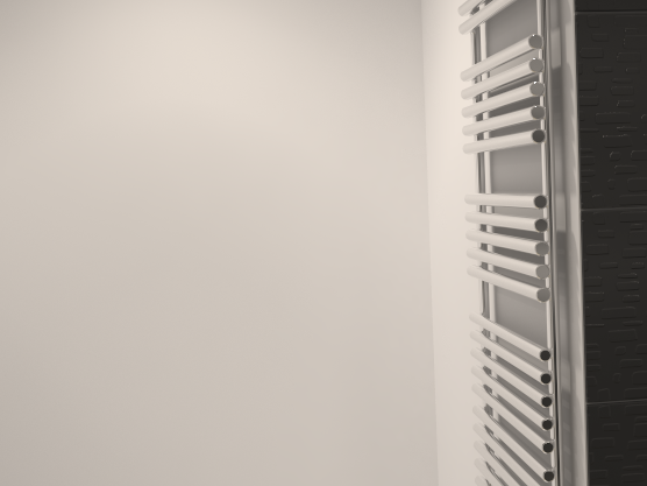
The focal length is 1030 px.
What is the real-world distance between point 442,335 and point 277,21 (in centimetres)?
88

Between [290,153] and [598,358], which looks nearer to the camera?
[598,358]

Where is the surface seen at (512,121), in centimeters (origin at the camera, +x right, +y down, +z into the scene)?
(30, -19, 161)

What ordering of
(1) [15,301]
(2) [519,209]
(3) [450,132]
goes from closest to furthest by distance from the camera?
(2) [519,209], (3) [450,132], (1) [15,301]

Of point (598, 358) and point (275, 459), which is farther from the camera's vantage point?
point (275, 459)

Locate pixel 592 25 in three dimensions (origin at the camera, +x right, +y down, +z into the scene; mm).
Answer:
(382, -309, 1439)

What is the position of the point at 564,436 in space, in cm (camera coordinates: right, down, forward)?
(37, 30, 157)

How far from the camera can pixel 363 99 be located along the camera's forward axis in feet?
8.57

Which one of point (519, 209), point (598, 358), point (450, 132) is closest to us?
point (598, 358)

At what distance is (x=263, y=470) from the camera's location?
8.66 ft

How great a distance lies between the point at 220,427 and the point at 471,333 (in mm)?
899

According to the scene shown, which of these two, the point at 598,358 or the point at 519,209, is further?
the point at 519,209

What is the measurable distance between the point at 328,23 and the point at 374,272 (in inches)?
25.1

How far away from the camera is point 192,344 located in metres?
2.61

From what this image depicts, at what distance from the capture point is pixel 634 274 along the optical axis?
1464mm

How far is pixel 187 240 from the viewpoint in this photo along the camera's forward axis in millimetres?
2595

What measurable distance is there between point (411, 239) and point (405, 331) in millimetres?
238

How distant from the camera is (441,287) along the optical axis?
2514 millimetres

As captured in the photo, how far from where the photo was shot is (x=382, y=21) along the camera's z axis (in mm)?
2606

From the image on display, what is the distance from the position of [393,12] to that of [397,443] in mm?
1104

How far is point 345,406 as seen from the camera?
104 inches

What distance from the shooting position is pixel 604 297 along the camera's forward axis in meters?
1.46

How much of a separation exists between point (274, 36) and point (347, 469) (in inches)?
43.8
